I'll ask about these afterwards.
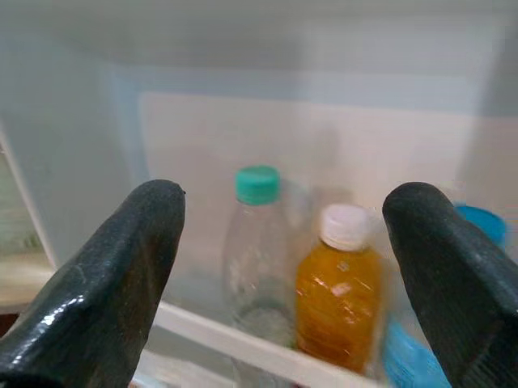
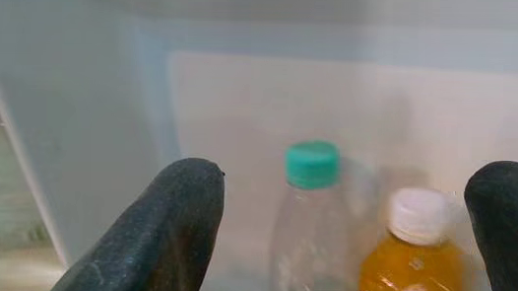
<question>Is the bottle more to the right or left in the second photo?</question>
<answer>right</answer>
